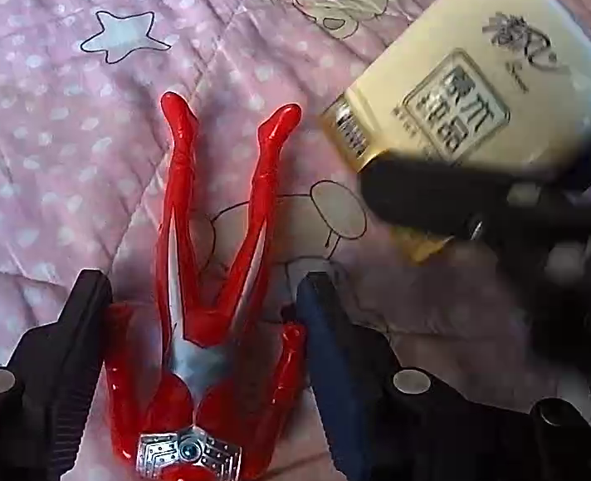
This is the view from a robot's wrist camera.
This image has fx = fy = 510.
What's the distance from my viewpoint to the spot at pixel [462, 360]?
13.5 cm
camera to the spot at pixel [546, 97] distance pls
11.3 cm
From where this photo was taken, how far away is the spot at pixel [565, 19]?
10.7 cm
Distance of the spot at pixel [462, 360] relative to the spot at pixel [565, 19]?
9.3 cm
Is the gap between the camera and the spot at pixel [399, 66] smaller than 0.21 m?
Yep
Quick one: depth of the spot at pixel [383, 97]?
13.8 cm
